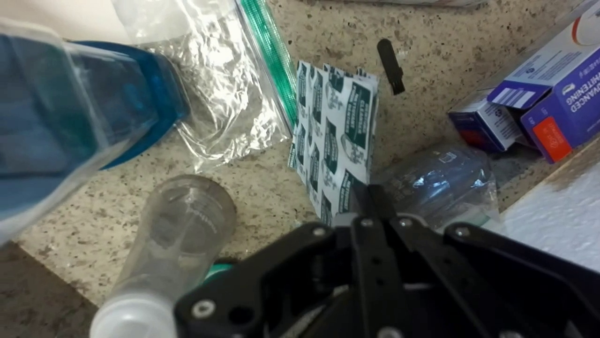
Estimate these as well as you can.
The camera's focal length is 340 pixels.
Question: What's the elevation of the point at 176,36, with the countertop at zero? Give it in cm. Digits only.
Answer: 0.0

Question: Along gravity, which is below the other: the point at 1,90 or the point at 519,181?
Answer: point at 519,181

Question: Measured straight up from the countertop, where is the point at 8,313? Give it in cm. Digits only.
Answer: 5.7

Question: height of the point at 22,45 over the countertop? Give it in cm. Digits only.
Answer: 17.7

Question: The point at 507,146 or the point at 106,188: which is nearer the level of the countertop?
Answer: point at 106,188

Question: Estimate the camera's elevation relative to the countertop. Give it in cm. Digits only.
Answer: 29.8

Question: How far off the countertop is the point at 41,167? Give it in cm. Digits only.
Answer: 18.6

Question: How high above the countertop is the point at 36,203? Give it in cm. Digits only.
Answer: 18.7

